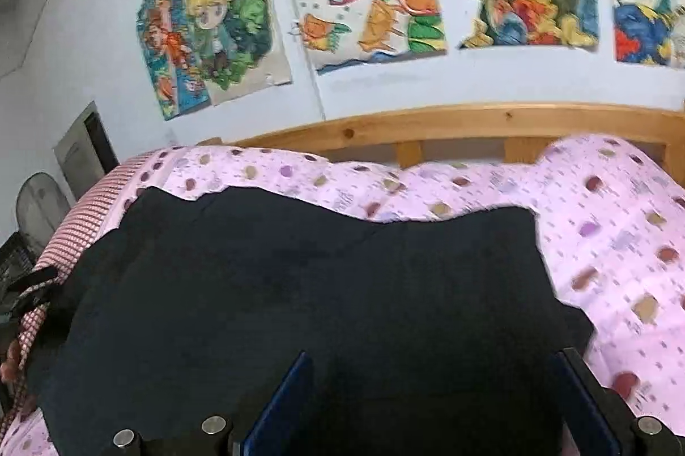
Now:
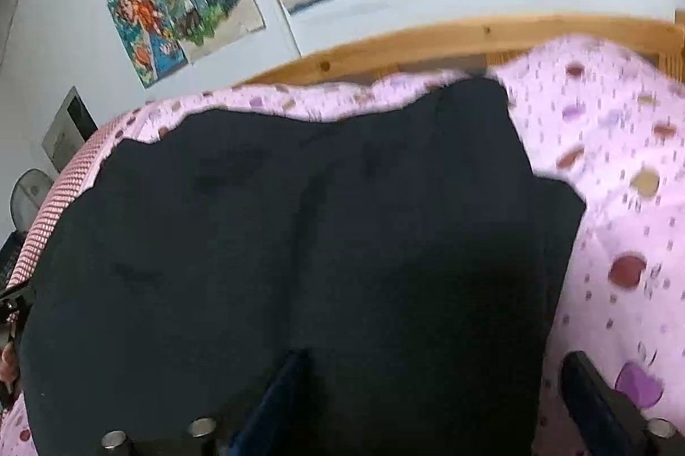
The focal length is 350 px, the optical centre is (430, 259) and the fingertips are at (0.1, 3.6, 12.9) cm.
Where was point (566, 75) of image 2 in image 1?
[585, 187]
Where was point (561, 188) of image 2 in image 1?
[578, 315]
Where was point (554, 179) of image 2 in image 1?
[573, 306]
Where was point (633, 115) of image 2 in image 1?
[642, 235]
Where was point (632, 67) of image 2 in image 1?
[643, 173]
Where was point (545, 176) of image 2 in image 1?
[566, 303]
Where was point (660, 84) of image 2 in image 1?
[667, 195]
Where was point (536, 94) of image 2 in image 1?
[557, 205]
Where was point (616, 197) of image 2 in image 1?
[621, 321]
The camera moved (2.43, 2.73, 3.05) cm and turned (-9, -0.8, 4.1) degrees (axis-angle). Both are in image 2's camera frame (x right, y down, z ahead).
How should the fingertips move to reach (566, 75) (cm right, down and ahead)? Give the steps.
Match in image 1: (585, 187)
Lens distortion: too large to triangulate
Depth ≈ 21.4 cm
Right of the camera ≈ 9.9 cm
Down from the camera ≈ -13.4 cm
Offset = (right, down, depth) - fingertips = (9.9, -13.4, 21.4) - (0.1, 3.6, 12.9) = (9.8, -17.0, 8.5) cm
If I closed now, would that point be between the fingertips? no
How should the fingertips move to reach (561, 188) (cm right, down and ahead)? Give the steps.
Match in image 1: (578, 315)
Lens distortion: too large to triangulate
Depth ≈ 14.7 cm
Right of the camera ≈ 5.9 cm
Down from the camera ≈ -3.2 cm
Offset = (right, down, depth) - fingertips = (5.9, -3.2, 14.7) - (0.1, 3.6, 12.9) = (5.8, -6.8, 1.8) cm
If I closed now, would that point be between the fingertips? no
